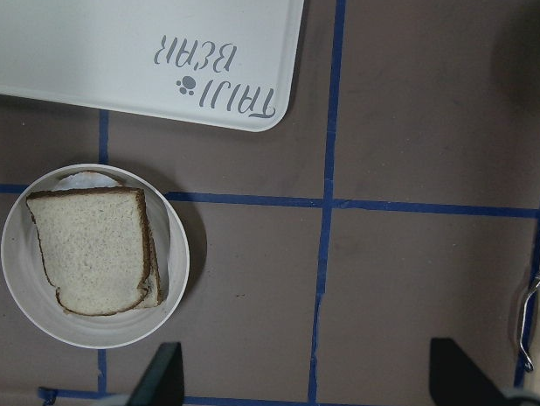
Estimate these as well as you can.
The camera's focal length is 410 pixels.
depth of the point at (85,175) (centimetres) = 42.5
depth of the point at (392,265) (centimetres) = 45.1
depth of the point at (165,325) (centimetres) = 46.7
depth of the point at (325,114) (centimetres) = 43.2
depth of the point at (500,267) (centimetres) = 44.9
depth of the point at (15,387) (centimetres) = 47.9
